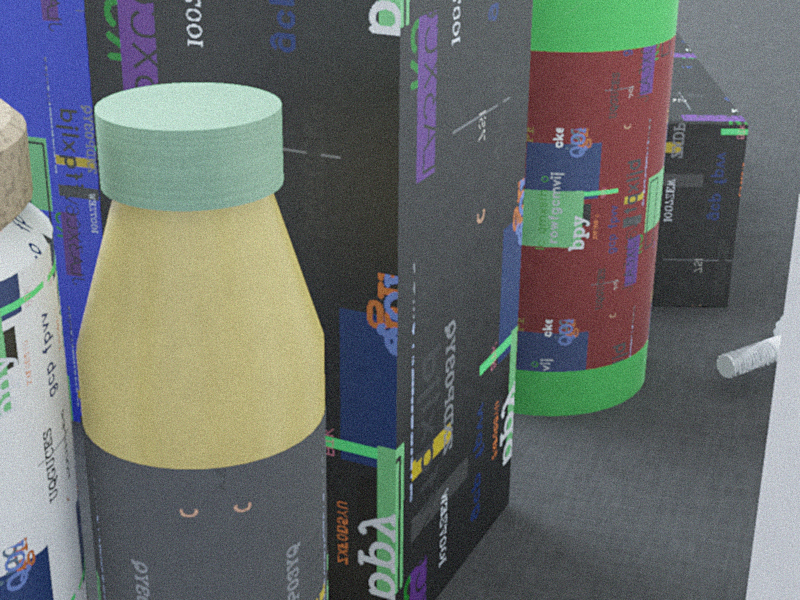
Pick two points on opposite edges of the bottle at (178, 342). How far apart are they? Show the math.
True size ≈ 4.1 cm
Edges: (77, 345), (323, 339)
Apparent size = √((323 − 77)² + (345 − 339)²) = 246 px
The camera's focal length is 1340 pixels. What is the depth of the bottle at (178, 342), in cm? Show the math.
Distance from the camera = focal length × true size ÷ apparent size = 1340 × 4.1 ÷ 246 = 22.3 cm
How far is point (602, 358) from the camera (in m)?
0.41
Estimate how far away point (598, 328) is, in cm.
40.4
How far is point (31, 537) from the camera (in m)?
0.22
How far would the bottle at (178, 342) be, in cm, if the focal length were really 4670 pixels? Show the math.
Distance from the camera = focal length × true size ÷ apparent size = 4670 × 4.1 ÷ 246 = 77.8 cm
